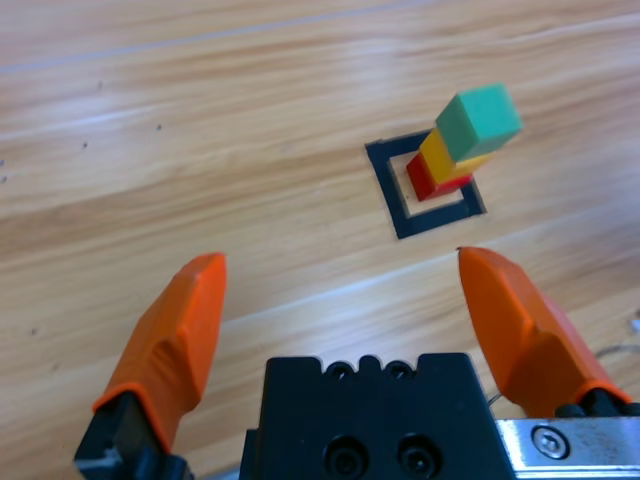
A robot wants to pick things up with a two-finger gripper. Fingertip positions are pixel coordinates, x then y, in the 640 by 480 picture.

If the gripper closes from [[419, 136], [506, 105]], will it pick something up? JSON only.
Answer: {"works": true}

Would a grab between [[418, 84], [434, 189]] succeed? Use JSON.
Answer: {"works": false, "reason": "slips"}

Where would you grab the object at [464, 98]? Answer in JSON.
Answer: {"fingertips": [[421, 117], [513, 150]]}

